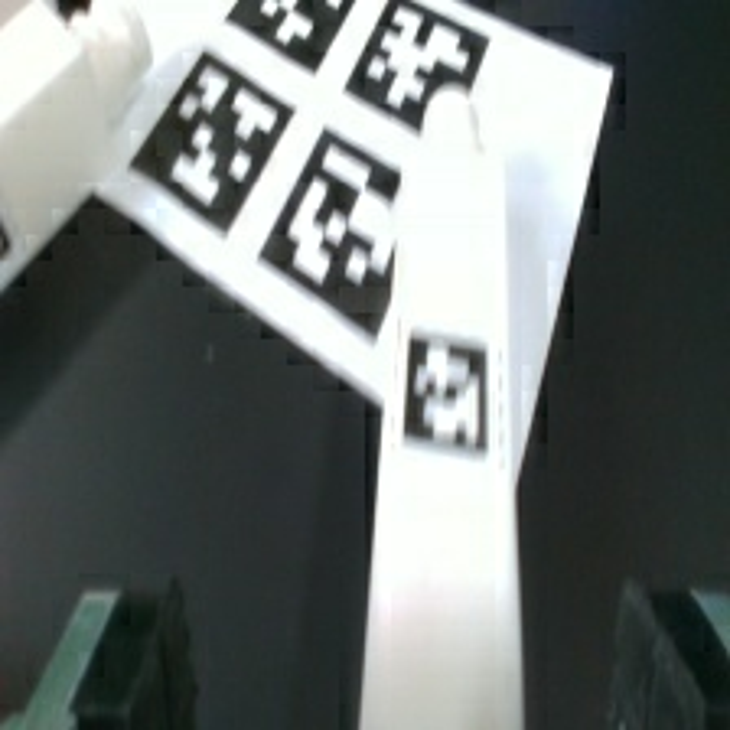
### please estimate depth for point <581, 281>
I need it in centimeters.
Depth: 17.9 cm.

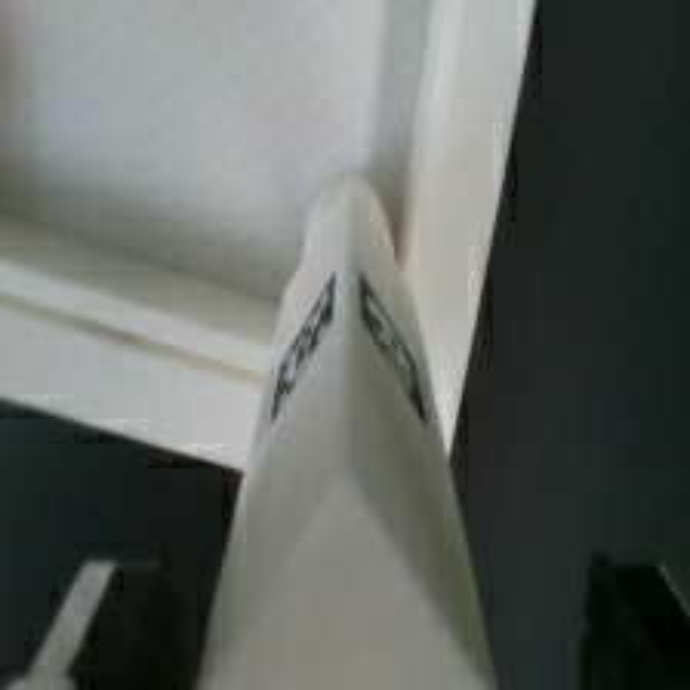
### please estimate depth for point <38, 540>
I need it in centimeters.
Depth: 22.1 cm.

